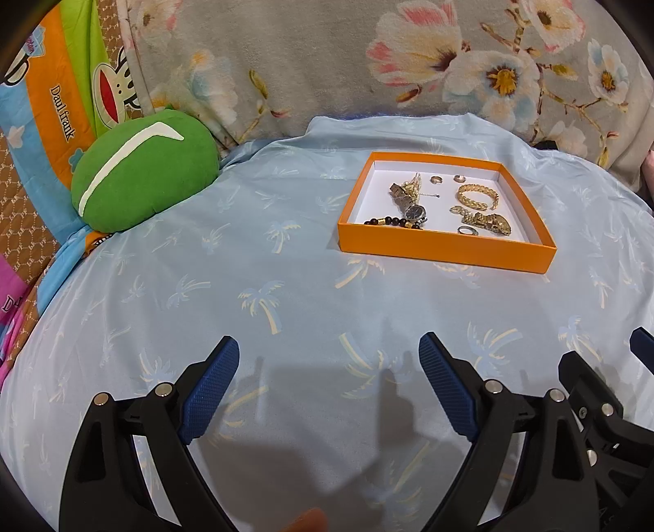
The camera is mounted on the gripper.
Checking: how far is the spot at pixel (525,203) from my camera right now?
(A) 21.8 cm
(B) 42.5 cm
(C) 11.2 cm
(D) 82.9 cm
(A) 21.8 cm
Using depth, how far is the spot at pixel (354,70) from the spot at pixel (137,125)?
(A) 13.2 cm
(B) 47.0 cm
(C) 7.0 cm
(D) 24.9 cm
(B) 47.0 cm
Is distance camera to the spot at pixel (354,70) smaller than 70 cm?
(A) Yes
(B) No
(A) Yes
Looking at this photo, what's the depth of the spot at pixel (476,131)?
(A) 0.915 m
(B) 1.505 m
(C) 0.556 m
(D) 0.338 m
(D) 0.338 m
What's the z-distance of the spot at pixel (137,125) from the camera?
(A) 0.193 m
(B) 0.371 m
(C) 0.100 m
(B) 0.371 m
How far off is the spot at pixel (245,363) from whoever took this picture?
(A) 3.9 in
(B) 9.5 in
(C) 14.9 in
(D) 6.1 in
(D) 6.1 in
